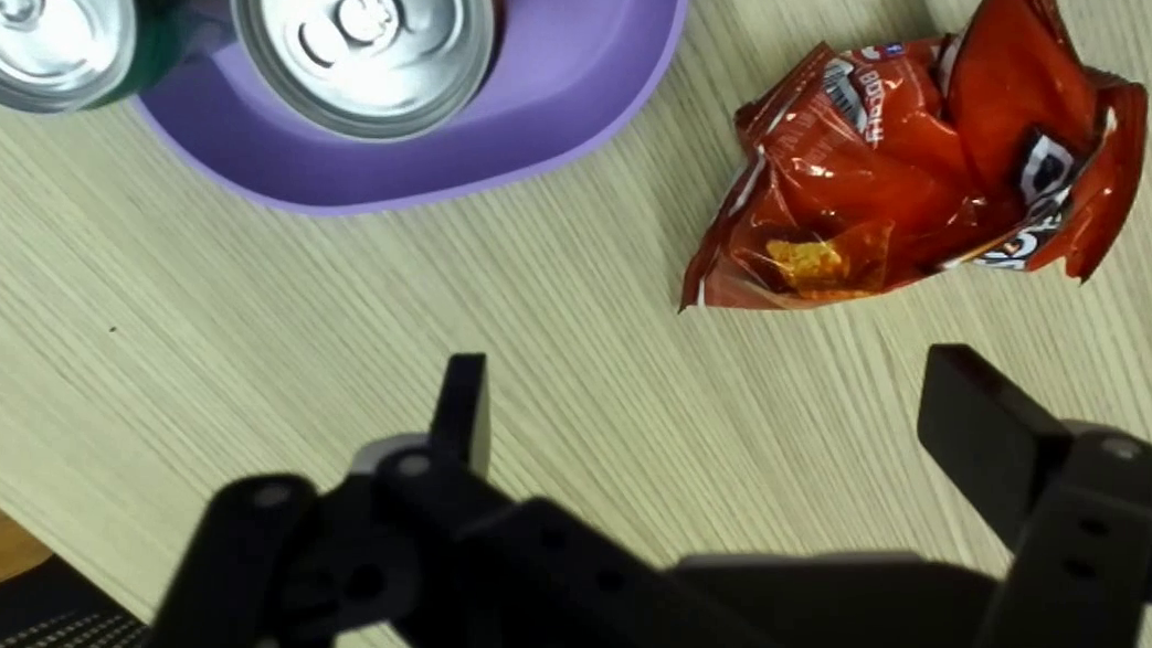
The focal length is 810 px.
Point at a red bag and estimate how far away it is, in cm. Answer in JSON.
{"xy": [947, 148], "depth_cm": 24.0}
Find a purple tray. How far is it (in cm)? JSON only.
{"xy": [598, 13], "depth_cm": 26.6}
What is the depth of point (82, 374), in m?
0.357
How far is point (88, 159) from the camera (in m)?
0.304
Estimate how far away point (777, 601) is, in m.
0.087
